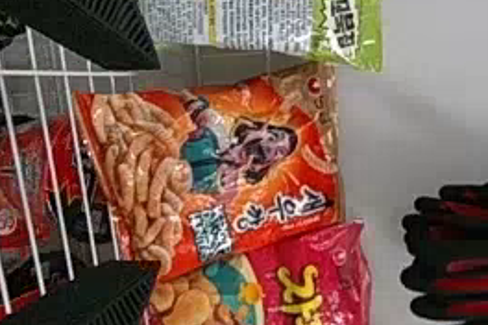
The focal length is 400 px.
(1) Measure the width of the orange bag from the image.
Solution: About 20.0 cm, judging by the image.
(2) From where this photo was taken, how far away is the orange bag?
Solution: Maybe 33.1 cm.
